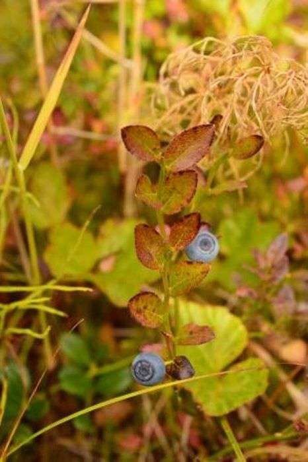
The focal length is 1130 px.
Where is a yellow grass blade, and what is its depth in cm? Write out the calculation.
Pixel: (51, 97)
Edges: (21, 168), (90, 6)
Apparent size = sqrt((90 - 21)^2 + (168 - 6)^2) = 176 px
Actual size ≈ 4.8 cm
Distance = focal length * actual size / apparent size = 1130 * 4.8 / 176 = 30.8 cm
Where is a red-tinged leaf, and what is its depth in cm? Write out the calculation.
Pixel: (188, 147)
Edges: (166, 166), (214, 126)
Apparent size = sqrt((214 - 166)^2 + (166 - 126)^2) = 62 px
Actual size ≈ 1.5 cm
Distance = focal length * actual size / apparent size = 1130 * 1.5 / 62 = 27.3 cm
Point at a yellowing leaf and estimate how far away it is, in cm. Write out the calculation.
Pixel: (221, 358)
Edges: (203, 306), (236, 406)
Apparent size = sqrt((236 - 203)^2 + (406 - 306)^2) = 105 px
Actual size ≈ 3.1 cm
Distance = focal length * actual size / apparent size = 1130 * 3.1 / 105 = 33.4 cm
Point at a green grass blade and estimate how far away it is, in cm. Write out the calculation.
Pixel: (114, 401)
Edges: (7, 455), (259, 367)
Apparent size = sqrt((259 - 7)^2 + (455 - 367)^2) = 267 px
Actual size ≈ 6.7 cm
Distance = focal length * actual size / apparent size = 1130 * 6.7 / 267 = 28.4 cm
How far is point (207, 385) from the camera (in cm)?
32.4
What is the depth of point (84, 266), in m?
0.363
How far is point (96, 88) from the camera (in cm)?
43.1
